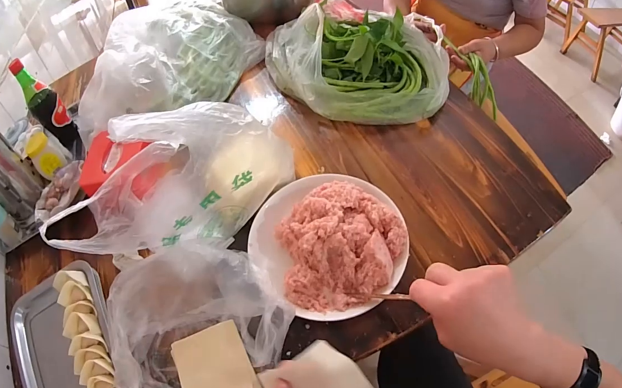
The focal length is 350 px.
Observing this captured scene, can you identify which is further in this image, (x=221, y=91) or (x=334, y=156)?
(x=221, y=91)

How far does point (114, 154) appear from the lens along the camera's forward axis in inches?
19.71

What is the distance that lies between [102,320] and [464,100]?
27.76 inches

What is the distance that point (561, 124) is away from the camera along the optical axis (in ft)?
5.25

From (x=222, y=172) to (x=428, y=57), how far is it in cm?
45.7

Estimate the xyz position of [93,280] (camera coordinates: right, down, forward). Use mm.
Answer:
(-318, 126, 420)

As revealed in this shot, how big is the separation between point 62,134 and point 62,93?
260 mm

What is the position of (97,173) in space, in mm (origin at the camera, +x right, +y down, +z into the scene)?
(-339, -33, 471)

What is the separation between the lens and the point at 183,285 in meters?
0.39

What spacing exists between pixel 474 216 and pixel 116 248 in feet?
1.59

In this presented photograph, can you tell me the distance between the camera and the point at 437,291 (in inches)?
10.97

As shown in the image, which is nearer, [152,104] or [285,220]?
[285,220]

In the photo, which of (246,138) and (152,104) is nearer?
(246,138)

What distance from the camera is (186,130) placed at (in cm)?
30.3

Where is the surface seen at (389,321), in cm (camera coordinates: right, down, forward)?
(9.5, 15.5, 39.2)

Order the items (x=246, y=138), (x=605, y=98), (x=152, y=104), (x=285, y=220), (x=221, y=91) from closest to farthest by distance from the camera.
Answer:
(x=246, y=138) → (x=285, y=220) → (x=152, y=104) → (x=221, y=91) → (x=605, y=98)

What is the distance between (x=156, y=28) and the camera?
65.6cm

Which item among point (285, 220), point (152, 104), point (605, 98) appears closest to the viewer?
point (285, 220)

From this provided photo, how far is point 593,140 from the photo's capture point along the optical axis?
4.874 feet

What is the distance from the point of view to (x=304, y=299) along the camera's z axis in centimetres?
39.5

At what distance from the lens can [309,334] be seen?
39.1 cm

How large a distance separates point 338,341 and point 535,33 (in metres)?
0.93

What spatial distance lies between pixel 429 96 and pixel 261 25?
19.80 inches
